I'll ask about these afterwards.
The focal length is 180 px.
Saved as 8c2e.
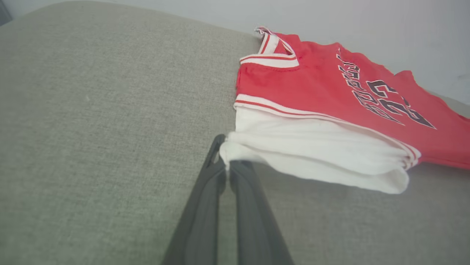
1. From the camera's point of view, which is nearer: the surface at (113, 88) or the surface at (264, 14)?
Between the surface at (113, 88) and the surface at (264, 14), the lens is nearest to the surface at (113, 88).
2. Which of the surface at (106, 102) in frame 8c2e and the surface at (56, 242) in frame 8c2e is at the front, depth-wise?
The surface at (106, 102) in frame 8c2e and the surface at (56, 242) in frame 8c2e differ in depth, and the closer of them is the surface at (56, 242) in frame 8c2e.
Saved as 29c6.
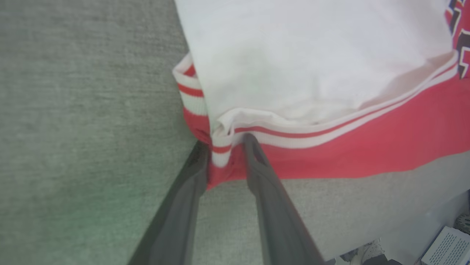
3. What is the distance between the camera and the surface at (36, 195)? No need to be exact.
The depth of the surface at (36, 195) is 70 mm.
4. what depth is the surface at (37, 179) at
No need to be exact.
Looking through the camera, the surface at (37, 179) is about 68 mm away.
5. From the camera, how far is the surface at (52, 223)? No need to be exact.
Measured from the camera, the surface at (52, 223) is 75 mm away.
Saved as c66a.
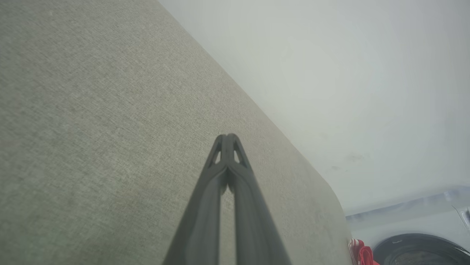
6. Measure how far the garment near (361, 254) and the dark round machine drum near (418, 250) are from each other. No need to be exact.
The distance of the garment near (361, 254) from the dark round machine drum near (418, 250) is about 766 mm.
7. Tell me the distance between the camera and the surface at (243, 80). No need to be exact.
The distance from the camera to the surface at (243, 80) is 628 mm.
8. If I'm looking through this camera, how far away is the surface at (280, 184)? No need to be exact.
The depth at the surface at (280, 184) is 329 mm.
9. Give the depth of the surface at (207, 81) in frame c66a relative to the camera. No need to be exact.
The depth of the surface at (207, 81) in frame c66a is 318 mm.
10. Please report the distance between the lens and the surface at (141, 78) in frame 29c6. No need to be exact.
The estimated depth of the surface at (141, 78) in frame 29c6 from the camera is 72 mm.
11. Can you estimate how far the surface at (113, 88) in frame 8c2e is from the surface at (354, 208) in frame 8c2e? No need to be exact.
Taking depth into account, the surface at (354, 208) in frame 8c2e and the surface at (113, 88) in frame 8c2e are 248 mm apart.
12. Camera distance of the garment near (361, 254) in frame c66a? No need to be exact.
The camera sees the garment near (361, 254) in frame c66a at a depth of 470 mm.
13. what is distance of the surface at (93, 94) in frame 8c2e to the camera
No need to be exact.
The surface at (93, 94) in frame 8c2e lies at roughly 164 mm from the camera.
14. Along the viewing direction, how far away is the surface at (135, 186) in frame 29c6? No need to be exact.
The camera sees the surface at (135, 186) in frame 29c6 at a depth of 84 mm.
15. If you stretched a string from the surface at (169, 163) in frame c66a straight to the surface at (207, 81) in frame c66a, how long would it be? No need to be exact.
Taking depth into account, the surface at (169, 163) in frame c66a and the surface at (207, 81) in frame c66a are 180 mm apart.
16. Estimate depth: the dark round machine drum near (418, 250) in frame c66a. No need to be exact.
Seen from the camera, the dark round machine drum near (418, 250) in frame c66a lies at a depth of 868 mm.
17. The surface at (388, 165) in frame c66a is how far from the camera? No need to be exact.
The camera is separated from the surface at (388, 165) in frame c66a by 818 mm.
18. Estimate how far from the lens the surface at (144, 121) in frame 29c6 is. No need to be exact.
The surface at (144, 121) in frame 29c6 appears at a camera distance of 77 mm.
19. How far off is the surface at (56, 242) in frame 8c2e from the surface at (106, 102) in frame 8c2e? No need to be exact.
Between the surface at (106, 102) in frame 8c2e and the surface at (56, 242) in frame 8c2e, the distance is 113 mm.
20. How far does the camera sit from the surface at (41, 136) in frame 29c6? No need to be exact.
The camera sees the surface at (41, 136) in frame 29c6 at a depth of 64 mm.
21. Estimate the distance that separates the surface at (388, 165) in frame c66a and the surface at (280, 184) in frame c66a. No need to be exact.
The vector from the surface at (388, 165) in frame c66a to the surface at (280, 184) in frame c66a has a length of 794 mm.
